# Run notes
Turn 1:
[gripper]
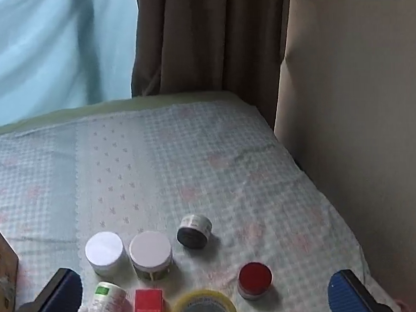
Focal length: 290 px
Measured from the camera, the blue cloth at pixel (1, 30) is 73.2 centimeters away.
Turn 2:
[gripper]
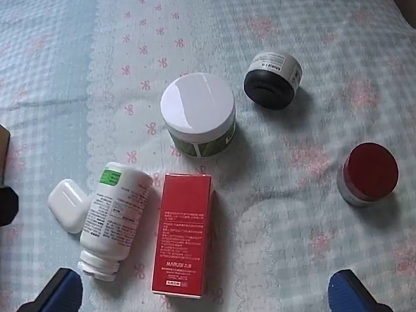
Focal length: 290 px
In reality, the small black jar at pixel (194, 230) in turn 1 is 5.4 centimeters wide.
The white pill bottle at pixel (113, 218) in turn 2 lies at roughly 24.3 centimeters from the camera.
